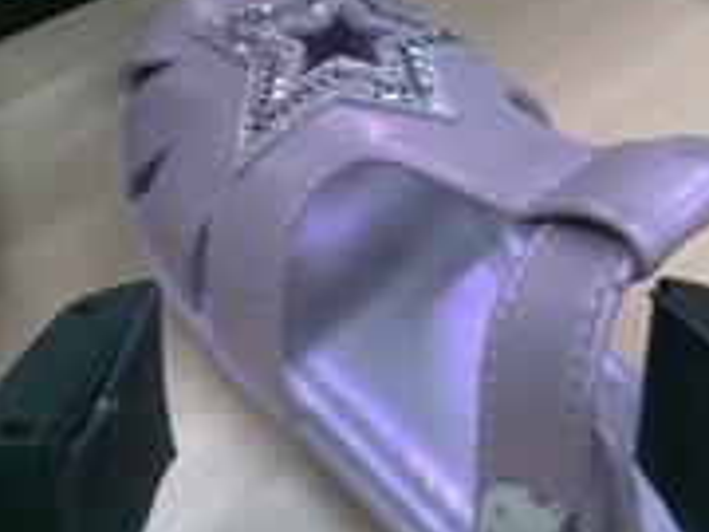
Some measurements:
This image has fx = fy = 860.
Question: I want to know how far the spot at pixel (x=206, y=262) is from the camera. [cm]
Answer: Around 13.0 centimeters.

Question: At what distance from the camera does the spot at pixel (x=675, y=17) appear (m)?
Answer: Around 0.225 meters.

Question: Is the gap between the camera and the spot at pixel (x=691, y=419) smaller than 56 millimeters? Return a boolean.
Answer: False

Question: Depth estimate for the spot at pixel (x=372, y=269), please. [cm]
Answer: Around 16.4 centimeters.

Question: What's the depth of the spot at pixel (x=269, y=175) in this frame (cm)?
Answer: Around 11.3 centimeters.

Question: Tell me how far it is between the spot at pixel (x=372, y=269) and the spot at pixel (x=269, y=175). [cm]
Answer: Around 5.5 centimeters.

